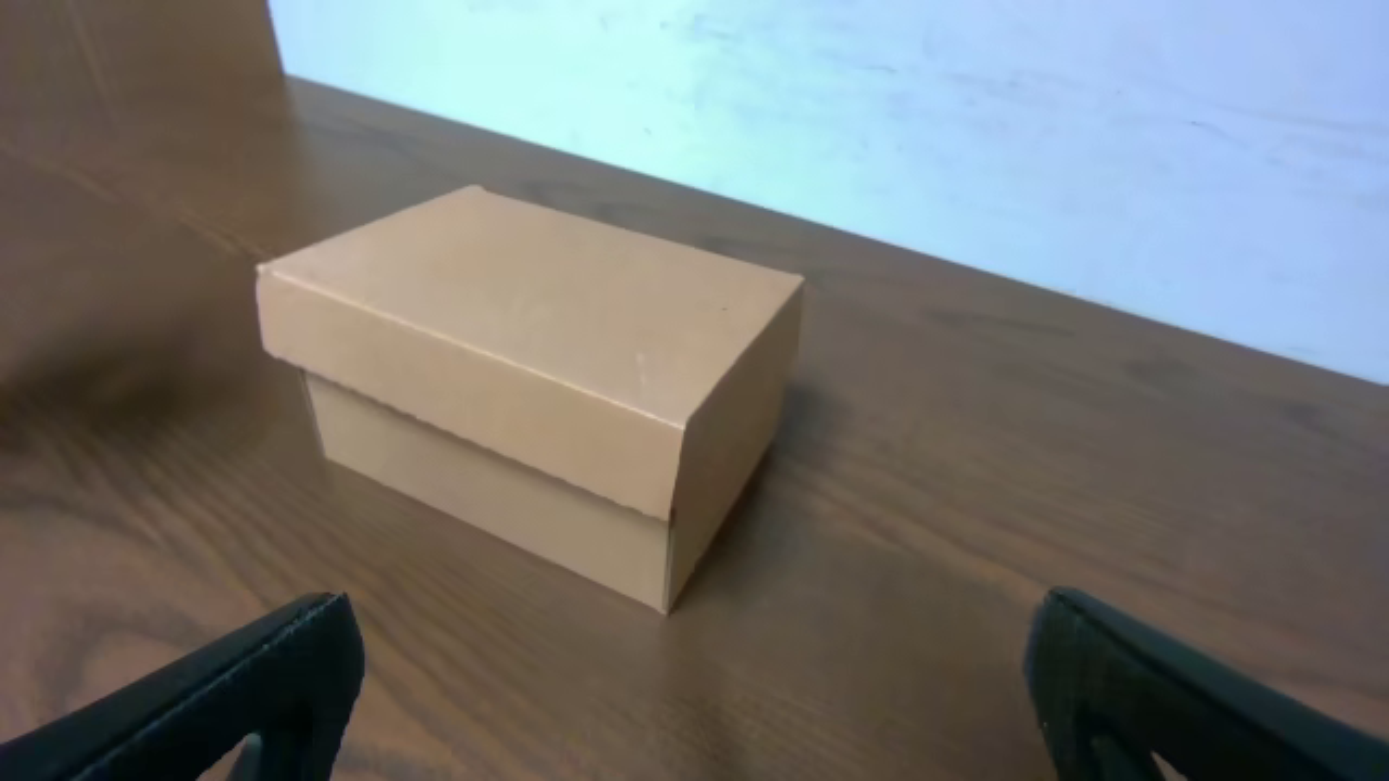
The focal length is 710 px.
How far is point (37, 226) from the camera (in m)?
0.525
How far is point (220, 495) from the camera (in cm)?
32.4
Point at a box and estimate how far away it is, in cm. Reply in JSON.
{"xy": [543, 354], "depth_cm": 25.2}
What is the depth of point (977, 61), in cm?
51.7
